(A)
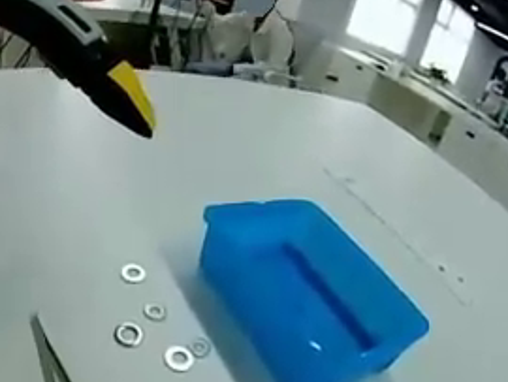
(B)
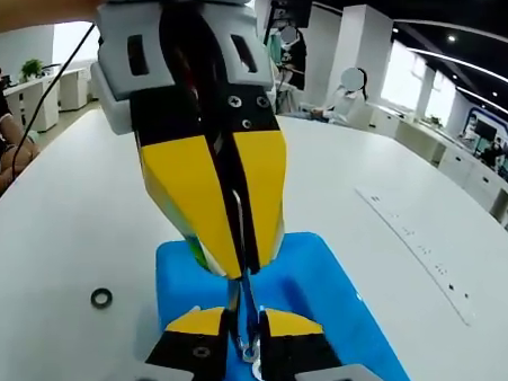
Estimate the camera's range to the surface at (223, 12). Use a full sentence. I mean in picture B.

Seen from the camera, the surface at (223, 12) lies at a depth of 10 centimetres.

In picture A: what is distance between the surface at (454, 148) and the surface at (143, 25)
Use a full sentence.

The surface at (454, 148) and the surface at (143, 25) are 211 centimetres apart.

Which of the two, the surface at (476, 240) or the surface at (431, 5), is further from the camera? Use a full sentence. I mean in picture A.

Seen from the camera, of the surface at (476, 240) and the surface at (431, 5) the further one is the surface at (431, 5).

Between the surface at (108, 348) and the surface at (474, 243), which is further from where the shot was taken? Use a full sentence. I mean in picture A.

In terms of distance to the camera, between the surface at (474, 243) and the surface at (108, 348) the larger belongs to the surface at (474, 243).

